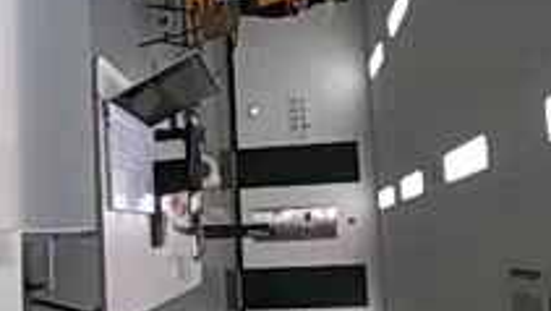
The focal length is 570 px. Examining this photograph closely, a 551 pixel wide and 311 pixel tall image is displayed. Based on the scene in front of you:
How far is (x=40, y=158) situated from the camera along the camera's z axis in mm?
555

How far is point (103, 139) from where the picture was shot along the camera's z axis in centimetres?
119.3

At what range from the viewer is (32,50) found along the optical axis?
576mm

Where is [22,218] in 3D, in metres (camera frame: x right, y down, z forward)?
(-0.253, 0.062, 0.537)

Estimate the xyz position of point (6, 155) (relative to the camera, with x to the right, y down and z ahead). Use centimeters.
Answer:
(-26.5, -0.1, 53.1)

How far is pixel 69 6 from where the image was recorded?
1.898 feet

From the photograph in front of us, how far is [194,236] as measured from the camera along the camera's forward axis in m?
2.066

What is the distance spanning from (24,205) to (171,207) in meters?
1.225

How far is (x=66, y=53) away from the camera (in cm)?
57.4

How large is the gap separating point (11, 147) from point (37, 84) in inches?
2.87

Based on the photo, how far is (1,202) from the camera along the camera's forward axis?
51.0 cm

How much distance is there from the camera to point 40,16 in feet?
1.902

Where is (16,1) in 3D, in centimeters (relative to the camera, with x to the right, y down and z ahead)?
(-27.4, -16.4, 58.0)

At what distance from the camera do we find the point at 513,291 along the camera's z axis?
4233 millimetres
